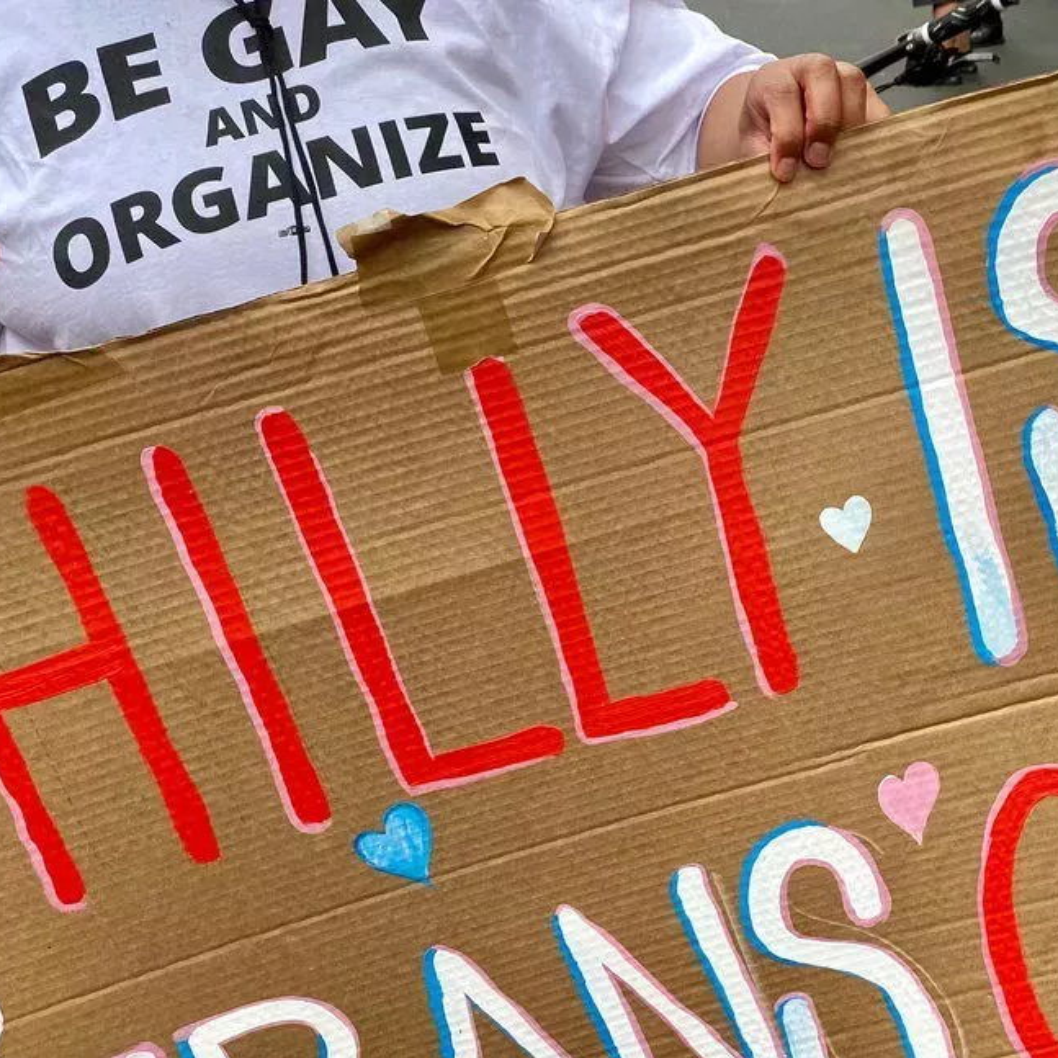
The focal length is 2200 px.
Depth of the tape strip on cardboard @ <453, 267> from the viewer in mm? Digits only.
1015
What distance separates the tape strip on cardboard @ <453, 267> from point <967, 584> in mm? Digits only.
287
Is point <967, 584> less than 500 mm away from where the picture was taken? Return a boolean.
False
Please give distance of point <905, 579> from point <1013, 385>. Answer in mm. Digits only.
107
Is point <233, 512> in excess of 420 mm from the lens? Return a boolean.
True
